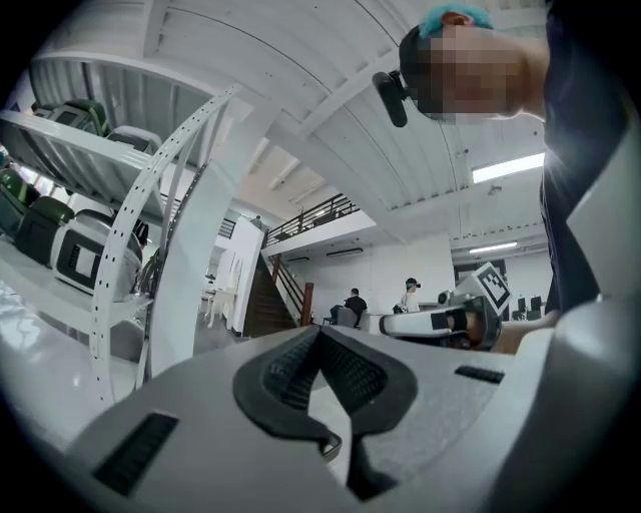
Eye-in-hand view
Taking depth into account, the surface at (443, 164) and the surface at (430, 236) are 7 feet apart.
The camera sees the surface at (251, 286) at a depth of 9 feet.
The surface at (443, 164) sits 5 feet from the camera.
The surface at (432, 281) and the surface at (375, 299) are 4 feet apart.
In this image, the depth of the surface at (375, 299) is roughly 11 feet.
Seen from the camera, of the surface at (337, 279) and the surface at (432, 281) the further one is the surface at (337, 279).
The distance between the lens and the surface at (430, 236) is 10 feet.
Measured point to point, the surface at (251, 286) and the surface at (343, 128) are 9 feet apart.
